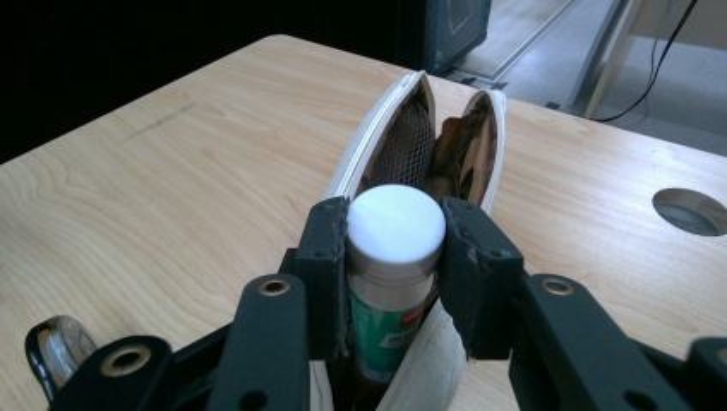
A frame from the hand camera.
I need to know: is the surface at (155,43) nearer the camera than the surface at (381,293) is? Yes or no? no
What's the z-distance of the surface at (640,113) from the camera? 142.0 cm
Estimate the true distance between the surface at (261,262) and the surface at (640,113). 167.2 cm
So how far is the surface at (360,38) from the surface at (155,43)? 70.3 cm
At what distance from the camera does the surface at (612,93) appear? 153.1 cm
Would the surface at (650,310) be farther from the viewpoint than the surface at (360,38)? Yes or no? no
